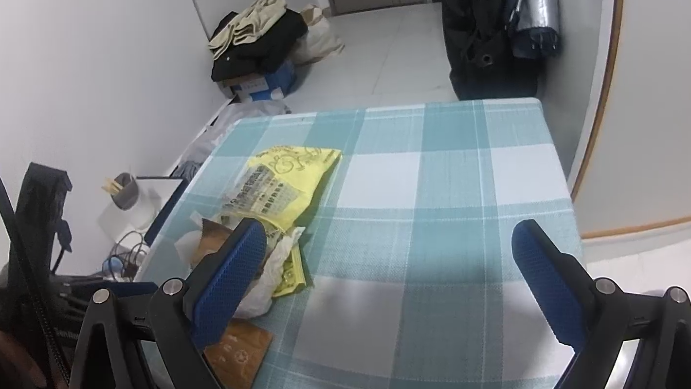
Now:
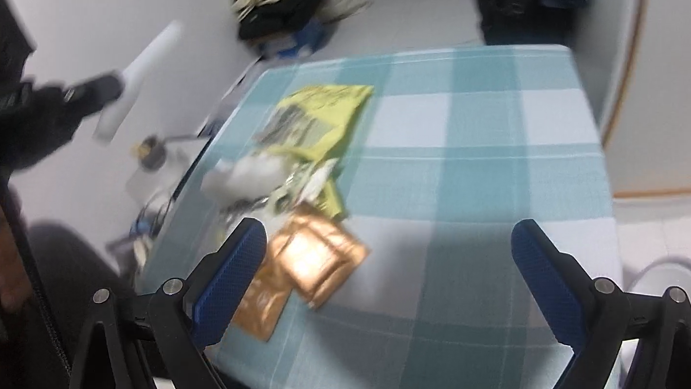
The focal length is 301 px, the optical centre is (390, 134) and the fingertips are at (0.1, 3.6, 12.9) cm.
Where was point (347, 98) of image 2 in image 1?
[315, 162]
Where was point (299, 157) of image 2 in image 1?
[266, 223]
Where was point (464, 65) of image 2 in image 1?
[435, 122]
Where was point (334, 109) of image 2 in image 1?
[302, 174]
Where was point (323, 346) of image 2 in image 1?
out of view
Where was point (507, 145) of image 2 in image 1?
[477, 205]
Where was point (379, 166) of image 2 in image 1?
[349, 228]
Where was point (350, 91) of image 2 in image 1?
[318, 154]
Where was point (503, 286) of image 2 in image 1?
[476, 343]
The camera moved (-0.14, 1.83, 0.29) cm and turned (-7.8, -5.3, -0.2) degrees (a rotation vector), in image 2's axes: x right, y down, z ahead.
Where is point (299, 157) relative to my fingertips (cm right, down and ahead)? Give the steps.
Same point in image 1: (266, 223)
Lens distortion: too large to triangulate
Depth by eye ~ 24.7 cm
Right of the camera ~ -7.7 cm
Down from the camera ~ 1.9 cm
Offset = (right, down, depth) - fingertips = (-7.7, 1.9, 24.7) - (0.1, 3.6, 12.9) = (-7.8, -1.7, 11.8) cm
Would the fingertips close on that exact spot? no
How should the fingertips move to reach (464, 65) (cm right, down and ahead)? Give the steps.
Same point in image 1: (435, 122)
Lens distortion: too large to triangulate
Depth by eye ~ 32.2 cm
Right of the camera ~ 8.3 cm
Down from the camera ~ -7.7 cm
Offset = (right, down, depth) - fingertips = (8.3, -7.7, 32.2) - (0.1, 3.6, 12.9) = (8.2, -11.3, 19.3) cm
Would the fingertips close on that exact spot? no
